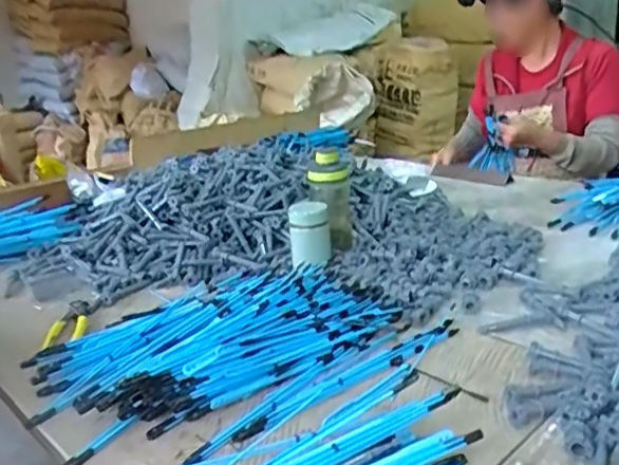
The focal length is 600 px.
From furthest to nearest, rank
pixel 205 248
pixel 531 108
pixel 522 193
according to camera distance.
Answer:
pixel 531 108 > pixel 522 193 > pixel 205 248

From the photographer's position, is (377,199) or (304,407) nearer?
(304,407)

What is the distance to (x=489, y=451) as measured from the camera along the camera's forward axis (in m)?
0.552

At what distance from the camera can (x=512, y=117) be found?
1.517 m

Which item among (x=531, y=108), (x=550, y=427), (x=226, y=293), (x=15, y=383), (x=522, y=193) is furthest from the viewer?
(x=531, y=108)

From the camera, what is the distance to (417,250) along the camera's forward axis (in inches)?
37.90

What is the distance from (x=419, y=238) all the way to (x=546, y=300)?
0.808ft

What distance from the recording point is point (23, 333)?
3.243ft

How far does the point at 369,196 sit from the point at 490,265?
0.311 metres

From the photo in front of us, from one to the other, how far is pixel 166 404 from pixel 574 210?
33.25 inches

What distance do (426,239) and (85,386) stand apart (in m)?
0.575

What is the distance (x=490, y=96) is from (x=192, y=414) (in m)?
1.374

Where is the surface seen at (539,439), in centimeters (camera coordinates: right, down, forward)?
(21.7, 19.5, 56.4)

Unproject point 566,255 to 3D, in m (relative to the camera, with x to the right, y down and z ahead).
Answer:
(0.433, 0.038, 1.005)

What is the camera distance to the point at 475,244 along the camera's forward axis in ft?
3.194

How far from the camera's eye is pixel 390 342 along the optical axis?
2.476ft

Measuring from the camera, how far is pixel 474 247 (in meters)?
0.964

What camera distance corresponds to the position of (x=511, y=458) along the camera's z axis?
1.791ft

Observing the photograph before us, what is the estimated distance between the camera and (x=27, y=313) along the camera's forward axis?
3.212 feet

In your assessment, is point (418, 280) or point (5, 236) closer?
point (418, 280)

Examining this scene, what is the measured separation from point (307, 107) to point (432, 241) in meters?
1.831

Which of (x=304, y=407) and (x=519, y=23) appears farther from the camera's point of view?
(x=519, y=23)

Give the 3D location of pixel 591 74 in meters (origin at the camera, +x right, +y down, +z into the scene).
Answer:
(0.716, -0.401, 1.517)
